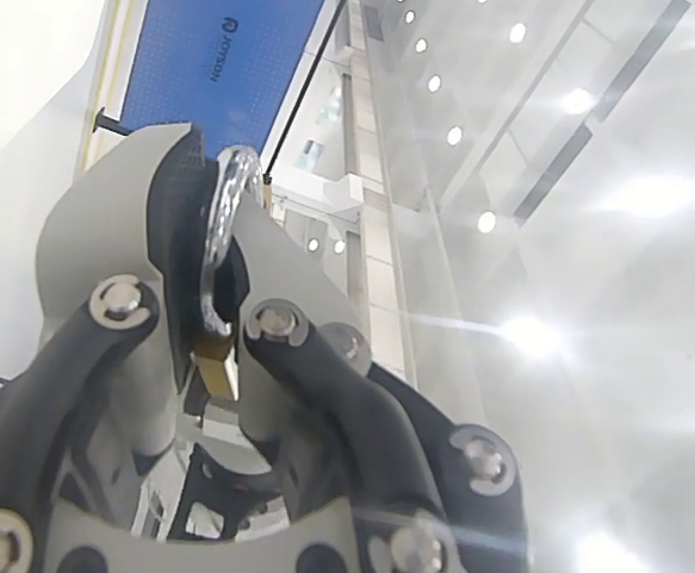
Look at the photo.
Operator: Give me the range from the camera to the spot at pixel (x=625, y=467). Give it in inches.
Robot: Around 201.3 inches.
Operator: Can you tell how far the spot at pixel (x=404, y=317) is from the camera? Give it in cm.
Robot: Around 773.4 centimetres.
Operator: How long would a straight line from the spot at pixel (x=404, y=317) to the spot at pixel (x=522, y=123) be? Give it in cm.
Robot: Around 275.0 centimetres.
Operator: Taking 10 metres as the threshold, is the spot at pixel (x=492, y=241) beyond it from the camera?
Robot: Nope.
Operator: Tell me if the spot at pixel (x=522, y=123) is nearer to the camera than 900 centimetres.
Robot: Yep.
